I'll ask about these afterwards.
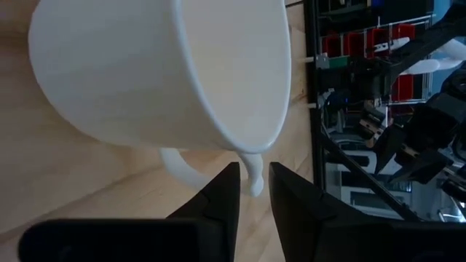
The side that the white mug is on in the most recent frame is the left.
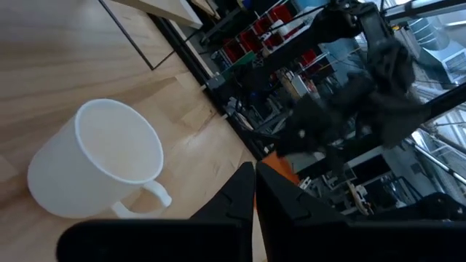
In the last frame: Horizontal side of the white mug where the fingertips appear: right
